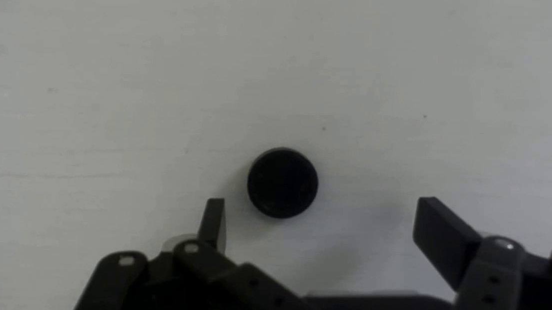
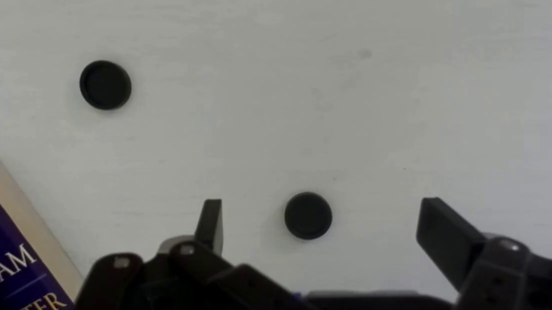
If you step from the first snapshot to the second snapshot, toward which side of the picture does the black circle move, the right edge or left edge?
left edge

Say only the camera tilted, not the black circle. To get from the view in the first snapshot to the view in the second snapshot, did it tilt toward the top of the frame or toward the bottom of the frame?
toward the bottom of the frame

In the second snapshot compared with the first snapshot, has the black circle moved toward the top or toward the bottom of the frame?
toward the top

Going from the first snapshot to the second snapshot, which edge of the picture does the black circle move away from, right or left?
right

